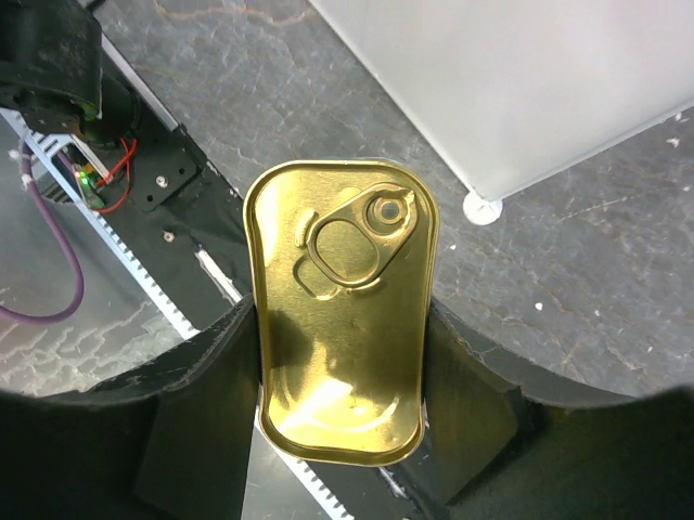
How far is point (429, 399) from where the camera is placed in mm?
127

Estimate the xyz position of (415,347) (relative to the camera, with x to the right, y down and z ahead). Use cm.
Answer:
(2.1, 2.6, 13.0)

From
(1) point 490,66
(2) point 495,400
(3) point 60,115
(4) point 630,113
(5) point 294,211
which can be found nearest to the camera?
(2) point 495,400

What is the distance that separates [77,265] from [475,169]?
38.2cm

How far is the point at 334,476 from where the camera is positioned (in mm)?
396

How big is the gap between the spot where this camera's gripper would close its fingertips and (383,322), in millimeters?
23

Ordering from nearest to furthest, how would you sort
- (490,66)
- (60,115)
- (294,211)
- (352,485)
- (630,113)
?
(294,211)
(630,113)
(490,66)
(60,115)
(352,485)

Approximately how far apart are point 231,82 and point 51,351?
316mm

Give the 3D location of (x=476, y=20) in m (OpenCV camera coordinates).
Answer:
(0.066, -0.124, 0.215)

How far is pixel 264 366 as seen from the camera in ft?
0.446

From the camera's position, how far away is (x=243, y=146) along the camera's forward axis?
0.411 metres

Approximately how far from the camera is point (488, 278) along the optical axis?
401mm

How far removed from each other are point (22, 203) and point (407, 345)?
1.480ft

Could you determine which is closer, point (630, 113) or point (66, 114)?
point (630, 113)

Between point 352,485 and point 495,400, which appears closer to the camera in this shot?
point 495,400

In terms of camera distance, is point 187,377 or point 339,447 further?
point 339,447

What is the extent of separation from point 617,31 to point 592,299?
0.305 m

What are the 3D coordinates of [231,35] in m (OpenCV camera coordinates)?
(-0.114, -0.223, 0.414)

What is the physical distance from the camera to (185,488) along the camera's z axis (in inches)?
2.92

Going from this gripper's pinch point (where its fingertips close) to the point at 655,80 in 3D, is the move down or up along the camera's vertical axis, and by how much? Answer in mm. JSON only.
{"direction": "up", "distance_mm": 83}

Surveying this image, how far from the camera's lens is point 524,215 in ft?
1.318

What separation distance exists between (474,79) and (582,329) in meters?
0.268

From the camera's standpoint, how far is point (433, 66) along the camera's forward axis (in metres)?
0.289

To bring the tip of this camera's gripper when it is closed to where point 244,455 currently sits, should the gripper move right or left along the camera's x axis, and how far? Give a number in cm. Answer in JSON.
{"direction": "left", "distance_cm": 2.6}

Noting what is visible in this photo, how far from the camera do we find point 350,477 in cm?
39.6

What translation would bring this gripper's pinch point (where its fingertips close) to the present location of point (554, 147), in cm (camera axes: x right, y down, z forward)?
(11.8, -8.0, 8.5)

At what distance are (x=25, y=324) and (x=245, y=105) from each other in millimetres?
304
